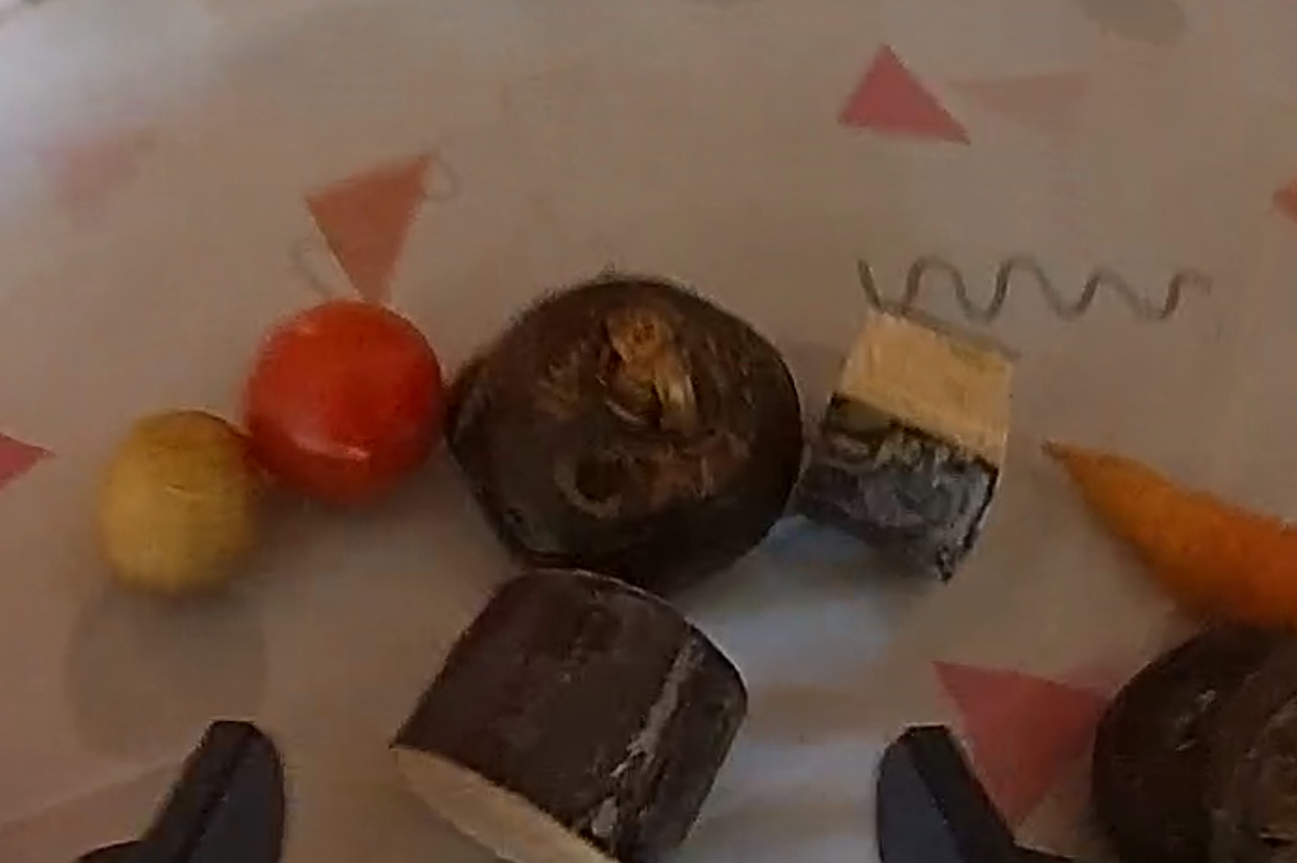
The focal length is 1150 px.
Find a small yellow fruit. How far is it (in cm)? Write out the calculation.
Location: (174, 497)
Edge pixels: (177, 411), (177, 594)
Size in the image = 594 - 411 = 183 px
True size ~ 2.5 cm
Distance from the camera = focal length * true size / size in the image = 1150 * 2.5 / 183 = 15.7 cm
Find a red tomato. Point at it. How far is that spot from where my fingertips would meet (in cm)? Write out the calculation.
Where the fingertips would meet: at (574, 738), depth ~ 13.1 cm
Red tomato: at (341, 406), depth ~ 15.3 cm
Forward = object depth - fingertip depth = 15.3 - 13.1 = 2.2 cm
Right of the fingertips ~ -3.1 cm
Down from the fingertips ~ -3.9 cm
Total distance = sqrt(forward**2 + right**2 + down**2) = sqrt(2.2**2 + (-3.1)**2 + (-3.9)**2) = 5.4 cm
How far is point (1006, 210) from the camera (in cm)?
19.8
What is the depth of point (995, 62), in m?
0.219
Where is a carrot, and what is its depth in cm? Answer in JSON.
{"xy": [1234, 566], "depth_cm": 14.7}
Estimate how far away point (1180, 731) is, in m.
0.127
